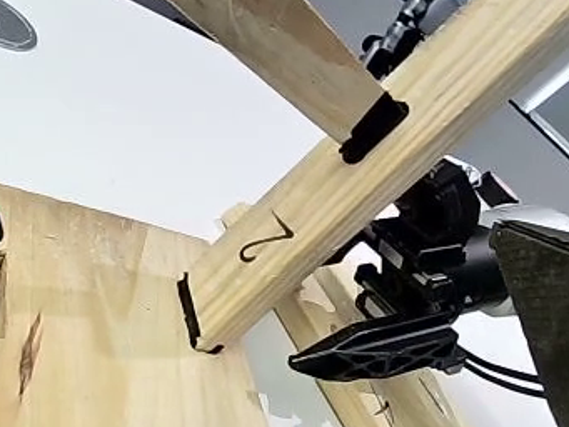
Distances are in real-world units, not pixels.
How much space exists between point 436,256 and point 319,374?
80 mm

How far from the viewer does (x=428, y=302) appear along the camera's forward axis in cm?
25.4

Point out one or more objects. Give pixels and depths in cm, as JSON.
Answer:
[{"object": "leg", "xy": [459, 35], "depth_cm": 19.9}]

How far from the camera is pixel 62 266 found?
0.189 meters

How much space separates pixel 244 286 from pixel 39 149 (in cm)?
14.0

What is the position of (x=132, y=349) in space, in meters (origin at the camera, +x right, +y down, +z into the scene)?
(-0.057, 0.050, 0.189)

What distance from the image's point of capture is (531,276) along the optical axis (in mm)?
87

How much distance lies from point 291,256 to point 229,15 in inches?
3.82

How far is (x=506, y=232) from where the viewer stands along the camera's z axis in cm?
9.4

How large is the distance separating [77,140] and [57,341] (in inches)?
6.14

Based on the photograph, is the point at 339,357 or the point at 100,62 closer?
the point at 339,357

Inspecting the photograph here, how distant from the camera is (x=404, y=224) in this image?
26.0 centimetres

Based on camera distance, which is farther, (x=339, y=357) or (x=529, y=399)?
(x=529, y=399)

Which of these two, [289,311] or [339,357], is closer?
[339,357]

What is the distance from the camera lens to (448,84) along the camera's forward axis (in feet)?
0.636

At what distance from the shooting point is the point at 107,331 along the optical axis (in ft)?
0.608

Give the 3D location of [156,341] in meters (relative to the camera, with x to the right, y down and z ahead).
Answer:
(-0.051, 0.050, 0.199)

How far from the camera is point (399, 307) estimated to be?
260 millimetres
